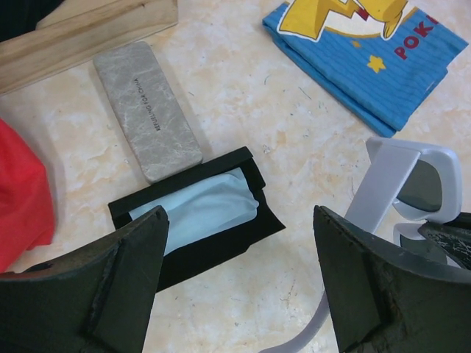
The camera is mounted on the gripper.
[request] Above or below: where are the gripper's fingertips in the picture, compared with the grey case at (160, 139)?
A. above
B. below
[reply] B
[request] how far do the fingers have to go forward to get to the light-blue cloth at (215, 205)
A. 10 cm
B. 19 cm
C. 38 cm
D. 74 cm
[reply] A
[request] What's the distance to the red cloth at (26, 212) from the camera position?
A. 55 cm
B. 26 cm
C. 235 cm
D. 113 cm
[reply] B
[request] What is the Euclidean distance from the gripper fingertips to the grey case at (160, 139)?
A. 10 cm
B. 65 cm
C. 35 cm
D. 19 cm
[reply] D
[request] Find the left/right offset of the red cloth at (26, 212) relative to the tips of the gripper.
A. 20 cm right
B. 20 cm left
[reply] B
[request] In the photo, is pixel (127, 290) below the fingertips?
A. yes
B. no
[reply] A
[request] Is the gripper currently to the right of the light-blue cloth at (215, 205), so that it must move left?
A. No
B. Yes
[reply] B
